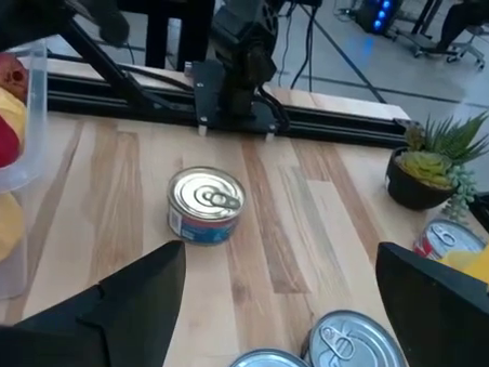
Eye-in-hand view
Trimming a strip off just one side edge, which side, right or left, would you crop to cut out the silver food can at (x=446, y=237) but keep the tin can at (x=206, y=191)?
right
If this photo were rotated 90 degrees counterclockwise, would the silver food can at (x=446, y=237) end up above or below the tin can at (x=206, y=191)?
above
